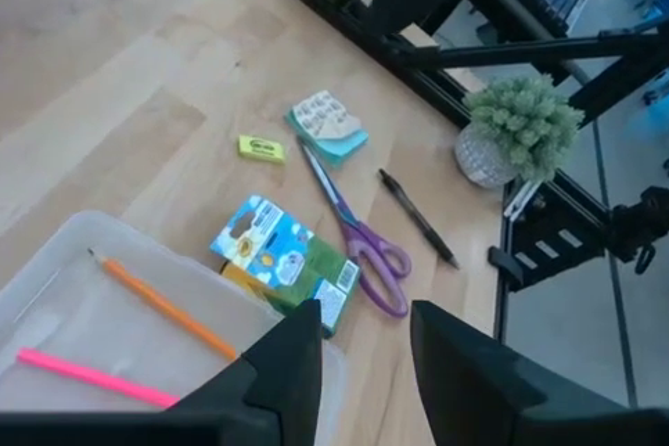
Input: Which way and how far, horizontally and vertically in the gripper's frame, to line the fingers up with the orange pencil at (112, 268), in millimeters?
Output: Left 156 mm, then down 63 mm
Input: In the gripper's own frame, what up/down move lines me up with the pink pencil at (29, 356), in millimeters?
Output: Down 92 mm
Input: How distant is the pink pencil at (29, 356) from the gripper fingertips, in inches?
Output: 9.3 in
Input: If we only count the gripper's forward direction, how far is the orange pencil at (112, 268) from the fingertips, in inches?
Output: 7.2 in
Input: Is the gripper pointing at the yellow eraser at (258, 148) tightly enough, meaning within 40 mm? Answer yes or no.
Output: No
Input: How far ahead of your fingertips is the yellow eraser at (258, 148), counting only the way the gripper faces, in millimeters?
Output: 332 mm
